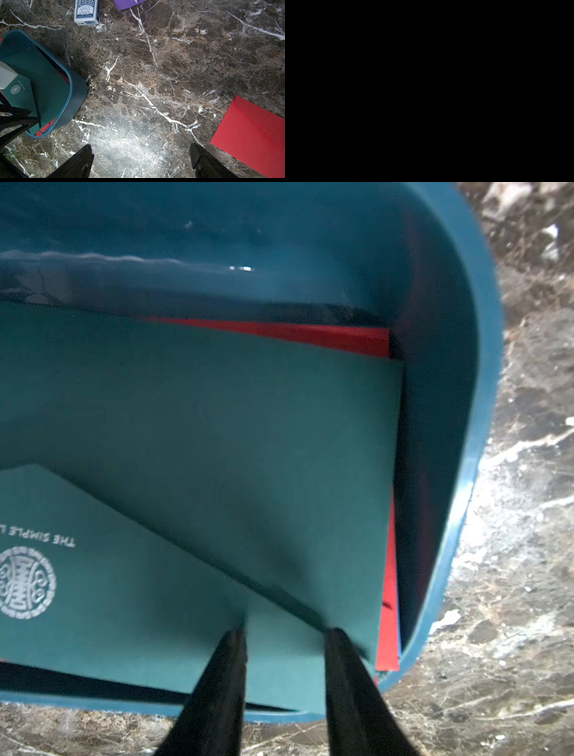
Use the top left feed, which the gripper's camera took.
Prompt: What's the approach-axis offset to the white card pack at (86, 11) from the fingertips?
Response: 25.9 centimeters.

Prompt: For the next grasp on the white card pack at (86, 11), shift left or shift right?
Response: Left.

